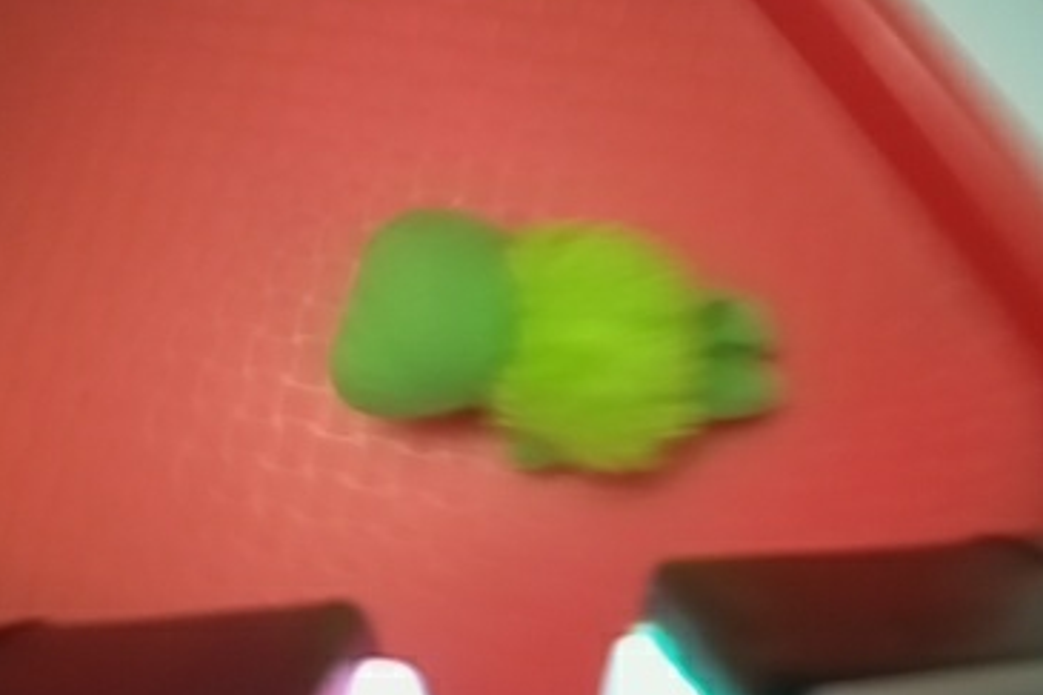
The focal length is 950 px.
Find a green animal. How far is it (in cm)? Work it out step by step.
Pixel: (572, 333)
Endpoints: (548, 466), (568, 224)
Size in pixels = √((568 − 548)² + (466 − 224)²) = 243 px
True size ≈ 4.8 cm
Depth = focal length × true size / size in pixels = 950 × 4.8 / 243 = 18.8 cm
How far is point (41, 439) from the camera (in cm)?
18.8
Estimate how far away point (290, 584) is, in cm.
17.9
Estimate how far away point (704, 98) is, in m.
0.198
